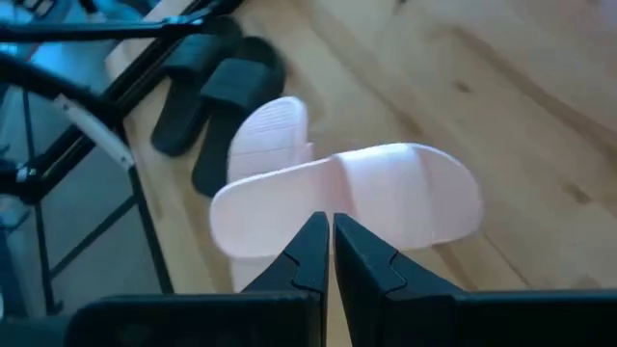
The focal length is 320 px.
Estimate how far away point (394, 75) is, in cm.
37.7
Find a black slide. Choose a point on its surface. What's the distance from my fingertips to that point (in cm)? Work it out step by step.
Where the fingertips would meet: pixel (338, 228), depth ~ 10.9 cm
Black slide: pixel (245, 83), depth ~ 41.7 cm
Forward = object depth - fingertip depth = 41.7 - 10.9 = 30.8 cm
Right of the fingertips ~ -9.4 cm
Down from the fingertips ~ -14.0 cm
Total distance = sqrt(forward**2 + right**2 + down**2) = sqrt(30.8**2 + (-9.4)**2 + (-14.0)**2) = 35.1 cm
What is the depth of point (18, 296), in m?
2.023
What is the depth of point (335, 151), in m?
0.385
